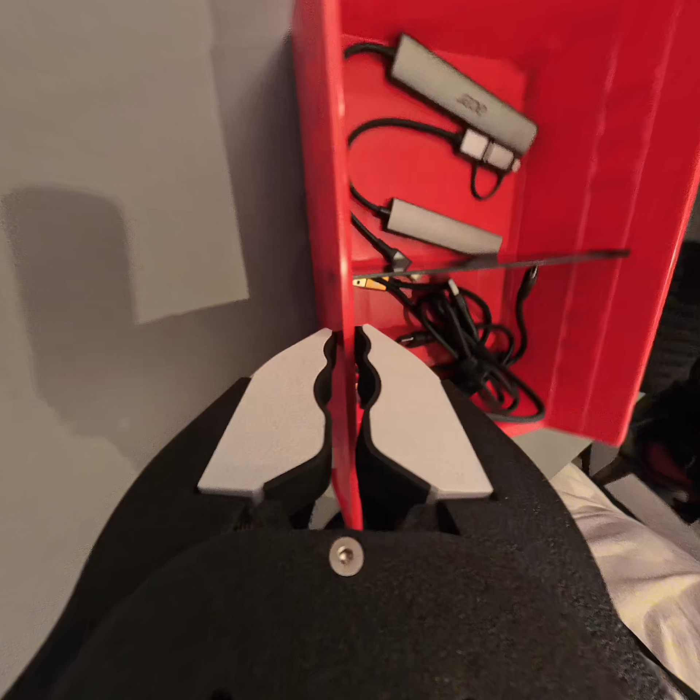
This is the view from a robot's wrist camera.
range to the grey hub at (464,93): 19 centimeters
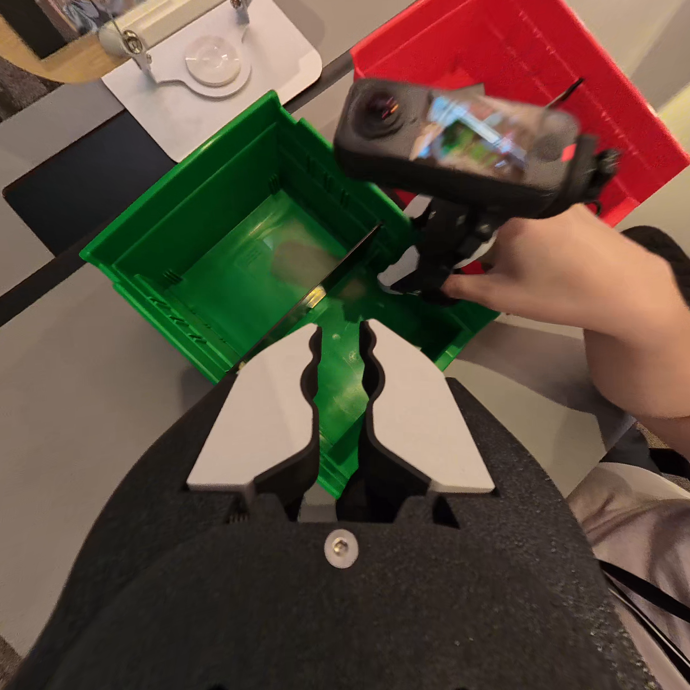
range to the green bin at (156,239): 26 centimeters
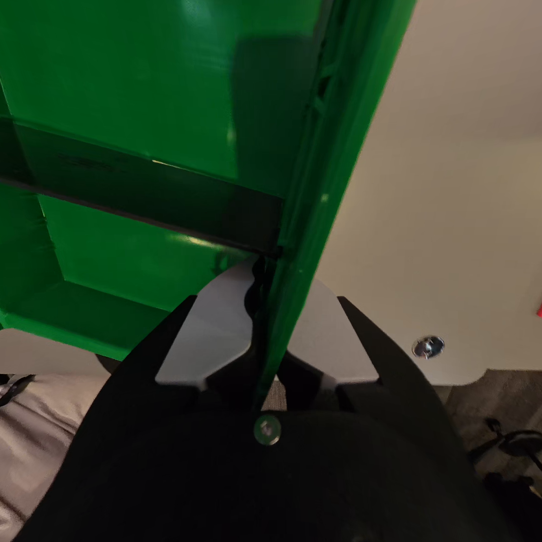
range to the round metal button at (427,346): 27 centimeters
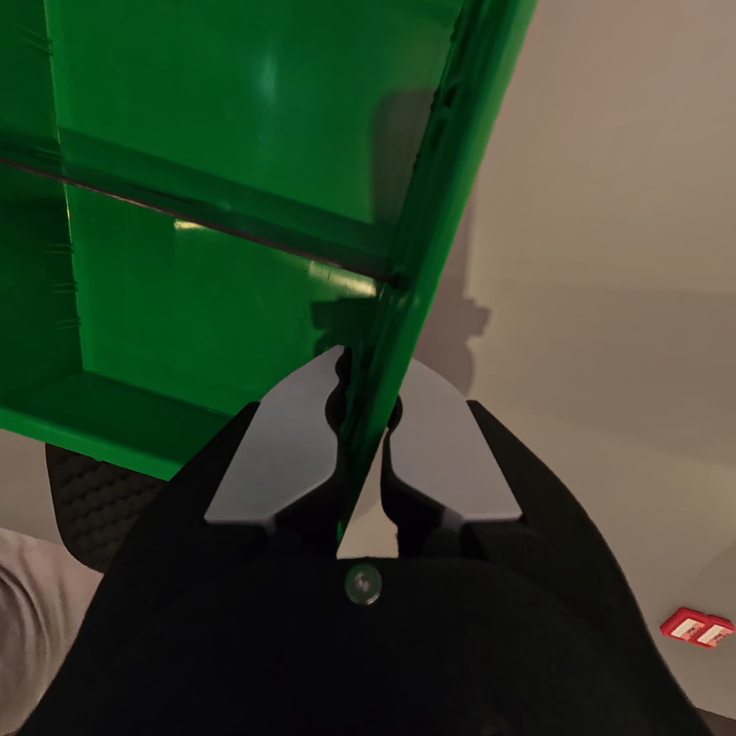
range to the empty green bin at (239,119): 14 centimeters
